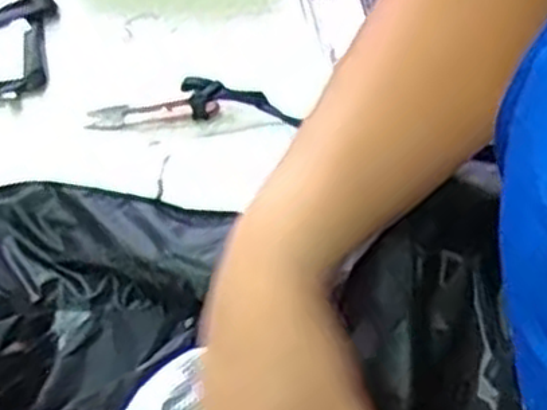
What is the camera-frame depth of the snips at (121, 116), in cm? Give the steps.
Edge pixels: (86, 114), (219, 101)
Physical size across the line of sight ≈ 10.2 cm
Size in the image = √((219 - 86)² + (114 - 101)²) = 134 px
Focal length ≈ 920 px
Distance from the camera = focal length · physical size / size in the image = 920 · 10.2 / 134 = 70.0 cm
